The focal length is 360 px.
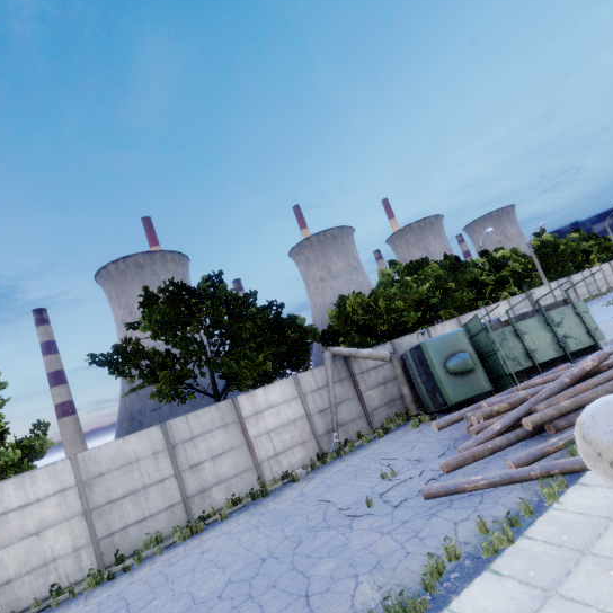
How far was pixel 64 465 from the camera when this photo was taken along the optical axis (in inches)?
439

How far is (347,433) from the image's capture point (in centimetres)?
1622

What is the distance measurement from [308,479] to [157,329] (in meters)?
8.97

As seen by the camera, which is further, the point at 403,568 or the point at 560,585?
the point at 403,568

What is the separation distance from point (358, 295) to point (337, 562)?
643 inches

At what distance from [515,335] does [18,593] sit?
808 inches

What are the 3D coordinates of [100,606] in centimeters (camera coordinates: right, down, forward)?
(-516, 755, 845)

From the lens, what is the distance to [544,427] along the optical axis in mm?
10008

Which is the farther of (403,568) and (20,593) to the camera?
(20,593)

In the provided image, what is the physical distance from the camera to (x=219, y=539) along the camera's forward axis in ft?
33.6

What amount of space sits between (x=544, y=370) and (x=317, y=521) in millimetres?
13097

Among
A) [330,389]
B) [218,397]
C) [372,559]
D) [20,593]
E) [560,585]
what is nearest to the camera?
[560,585]

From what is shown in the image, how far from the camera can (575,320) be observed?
16.9 meters

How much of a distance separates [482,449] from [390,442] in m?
5.06

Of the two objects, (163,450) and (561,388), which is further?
(163,450)

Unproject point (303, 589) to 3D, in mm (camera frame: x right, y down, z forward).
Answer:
(-56, 5366, 6512)

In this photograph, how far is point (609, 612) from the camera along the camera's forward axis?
421cm

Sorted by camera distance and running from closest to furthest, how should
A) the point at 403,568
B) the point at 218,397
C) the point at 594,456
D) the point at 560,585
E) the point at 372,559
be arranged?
1. the point at 594,456
2. the point at 560,585
3. the point at 403,568
4. the point at 372,559
5. the point at 218,397

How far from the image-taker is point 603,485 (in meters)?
6.79

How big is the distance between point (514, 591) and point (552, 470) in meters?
3.44

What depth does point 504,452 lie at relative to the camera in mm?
9719

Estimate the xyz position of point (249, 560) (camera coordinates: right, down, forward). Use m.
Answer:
(-1.38, 6.16, 8.33)

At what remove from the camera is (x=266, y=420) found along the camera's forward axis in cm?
1475
